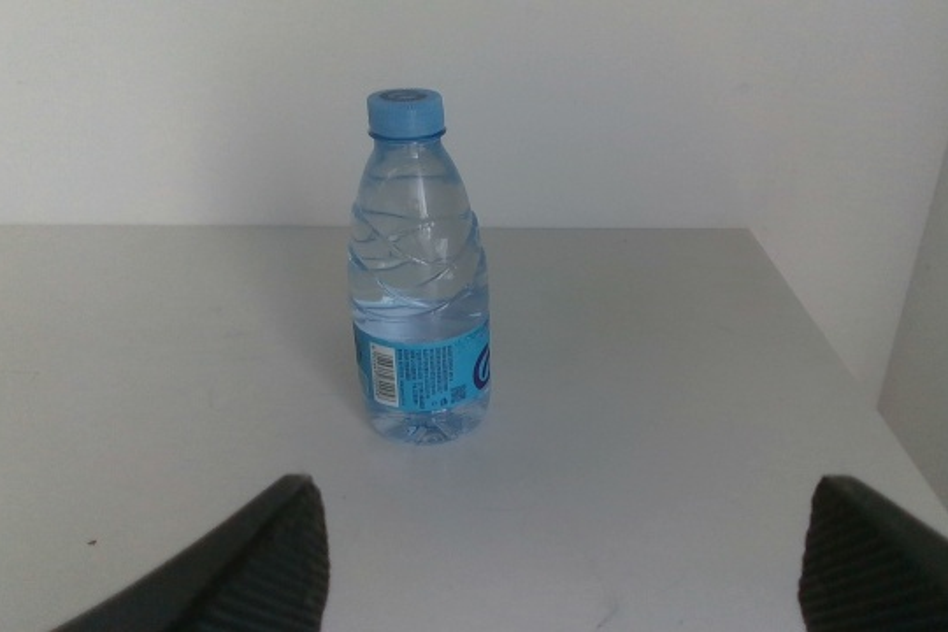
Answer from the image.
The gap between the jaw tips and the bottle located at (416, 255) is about ten inches.
